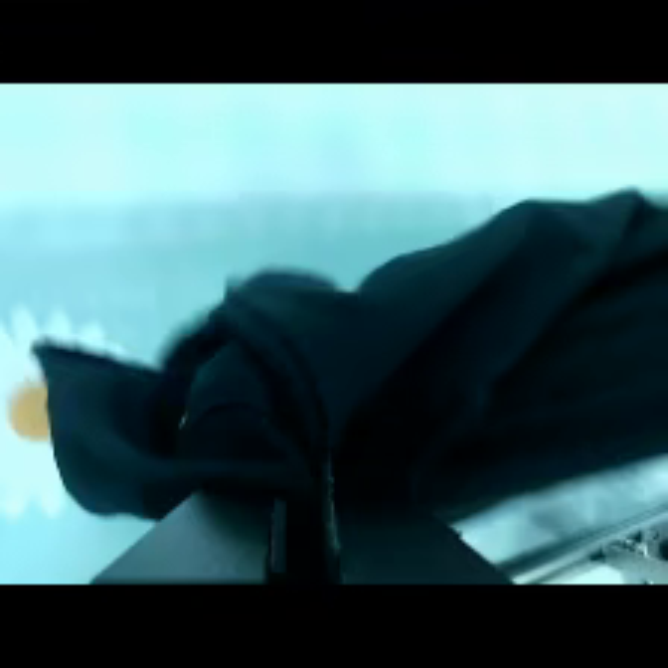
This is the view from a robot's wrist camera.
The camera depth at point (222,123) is 49.7cm.
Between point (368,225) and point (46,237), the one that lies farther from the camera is point (368,225).
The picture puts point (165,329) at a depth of 44.5cm.
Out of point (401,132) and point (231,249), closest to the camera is point (231,249).
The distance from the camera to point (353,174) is 54.0cm.
